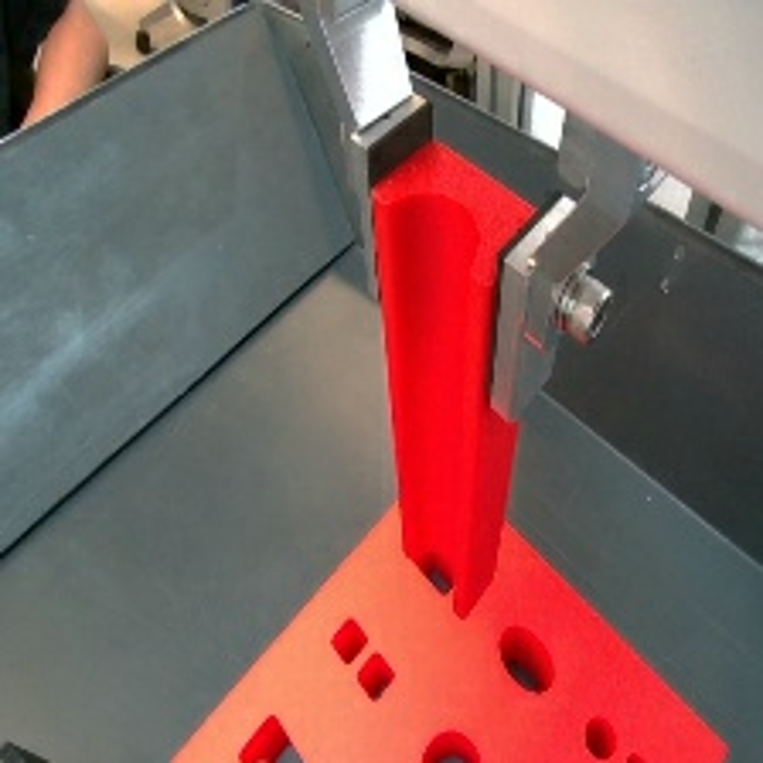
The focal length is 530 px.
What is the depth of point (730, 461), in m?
0.364
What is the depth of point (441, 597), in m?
0.343
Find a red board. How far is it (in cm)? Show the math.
Pixel: (584, 757)
Opposite edges: (233, 691), (669, 691)
Size in the image = 669 - 233 = 436 px
Physical size ≈ 25.9 cm
Distance from the camera = focal length × physical size / size in the image = 530 × 25.9 / 436 = 31.5 cm
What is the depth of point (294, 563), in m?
0.411
